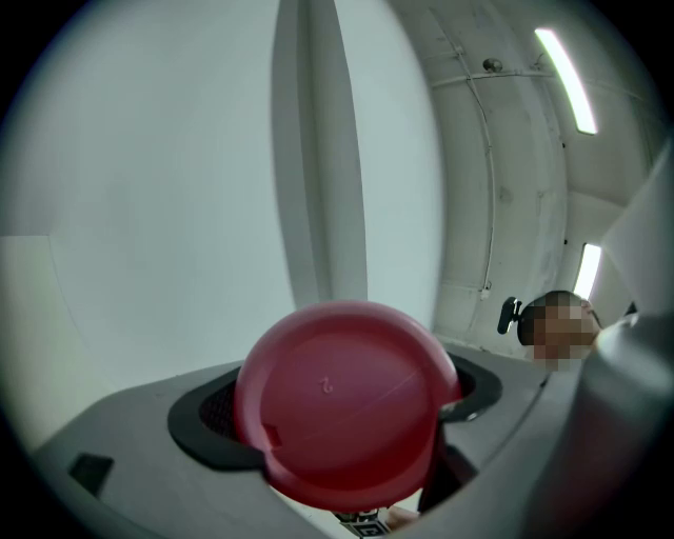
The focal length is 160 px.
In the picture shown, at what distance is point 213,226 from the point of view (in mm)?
290

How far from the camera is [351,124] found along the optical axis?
330 mm

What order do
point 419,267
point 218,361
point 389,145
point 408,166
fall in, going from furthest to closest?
point 419,267, point 408,166, point 389,145, point 218,361

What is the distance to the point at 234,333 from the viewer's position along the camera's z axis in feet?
1.15

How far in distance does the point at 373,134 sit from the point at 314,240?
0.37 m

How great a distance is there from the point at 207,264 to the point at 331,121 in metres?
0.51

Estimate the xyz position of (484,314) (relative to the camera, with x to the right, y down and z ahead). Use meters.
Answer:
(1.899, 0.604, 1.616)

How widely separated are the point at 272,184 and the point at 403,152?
534 mm

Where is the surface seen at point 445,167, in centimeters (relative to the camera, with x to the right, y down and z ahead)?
(112.6, -107.0, 134.1)

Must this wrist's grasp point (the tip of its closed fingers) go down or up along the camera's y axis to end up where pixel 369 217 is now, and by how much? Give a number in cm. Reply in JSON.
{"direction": "up", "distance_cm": 19.0}

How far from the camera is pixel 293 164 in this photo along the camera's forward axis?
15.80 inches

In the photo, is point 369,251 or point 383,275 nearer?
point 369,251

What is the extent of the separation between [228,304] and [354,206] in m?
0.41

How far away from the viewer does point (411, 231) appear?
678mm

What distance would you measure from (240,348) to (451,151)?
7.368 ft

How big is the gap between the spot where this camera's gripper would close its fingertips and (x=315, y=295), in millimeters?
443

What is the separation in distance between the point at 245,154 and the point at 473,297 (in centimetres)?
224.4

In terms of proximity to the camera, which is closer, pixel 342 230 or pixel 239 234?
pixel 239 234

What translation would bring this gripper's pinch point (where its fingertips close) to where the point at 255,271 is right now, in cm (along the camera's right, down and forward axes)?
(-22.4, -4.6, 26.8)

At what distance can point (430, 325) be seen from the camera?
5.220 ft

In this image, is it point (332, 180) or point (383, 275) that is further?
point (383, 275)

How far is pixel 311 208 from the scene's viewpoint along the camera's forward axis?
0.47 meters

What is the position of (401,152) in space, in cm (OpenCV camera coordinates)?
(24.5, -46.2, 52.5)

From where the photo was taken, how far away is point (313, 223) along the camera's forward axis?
48.8 centimetres

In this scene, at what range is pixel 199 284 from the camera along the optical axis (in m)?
0.28

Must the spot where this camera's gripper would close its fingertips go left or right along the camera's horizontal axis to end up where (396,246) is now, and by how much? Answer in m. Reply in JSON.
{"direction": "right", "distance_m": 0.203}

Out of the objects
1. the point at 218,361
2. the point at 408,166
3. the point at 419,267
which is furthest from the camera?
the point at 419,267
